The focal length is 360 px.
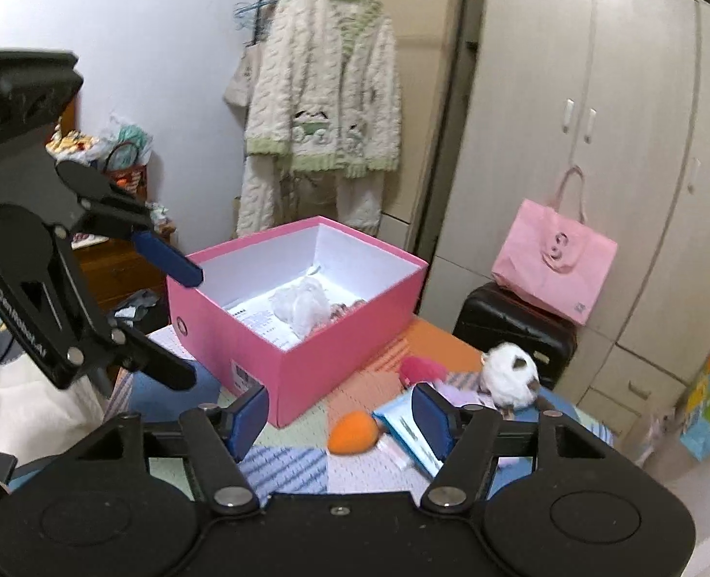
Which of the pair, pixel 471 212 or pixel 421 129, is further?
pixel 421 129

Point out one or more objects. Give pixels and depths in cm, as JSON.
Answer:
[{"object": "orange soft carrot", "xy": [352, 430], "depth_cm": 33.2}, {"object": "white plush animal", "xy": [510, 371], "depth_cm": 40.9}, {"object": "wooden dresser", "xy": [112, 265], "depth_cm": 102.8}, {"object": "pink box", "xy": [326, 361], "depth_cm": 36.5}, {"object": "magenta soft toy", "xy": [418, 367], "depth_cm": 42.4}, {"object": "knitted cardigan", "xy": [320, 95], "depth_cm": 99.9}]

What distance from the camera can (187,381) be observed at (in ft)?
0.529

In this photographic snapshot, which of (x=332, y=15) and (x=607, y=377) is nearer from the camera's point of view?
(x=332, y=15)

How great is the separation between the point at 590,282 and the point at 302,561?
3.400ft

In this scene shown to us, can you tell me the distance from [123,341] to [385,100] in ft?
4.025

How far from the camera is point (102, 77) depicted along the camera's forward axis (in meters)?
0.964

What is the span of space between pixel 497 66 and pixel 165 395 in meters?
1.185

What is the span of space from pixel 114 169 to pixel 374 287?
3.797 ft

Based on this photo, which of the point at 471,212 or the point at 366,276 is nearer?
the point at 366,276

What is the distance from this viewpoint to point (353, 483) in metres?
0.310

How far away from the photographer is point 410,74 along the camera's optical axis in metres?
1.187

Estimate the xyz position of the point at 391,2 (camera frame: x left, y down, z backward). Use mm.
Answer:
(-161, -1148, -1107)

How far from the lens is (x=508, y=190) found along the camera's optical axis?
103.3cm

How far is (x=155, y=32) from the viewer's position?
3.323 ft

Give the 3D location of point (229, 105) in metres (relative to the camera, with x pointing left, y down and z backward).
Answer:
(0.558, -0.843, -1.428)

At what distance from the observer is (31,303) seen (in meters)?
0.098

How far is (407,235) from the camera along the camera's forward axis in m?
1.444
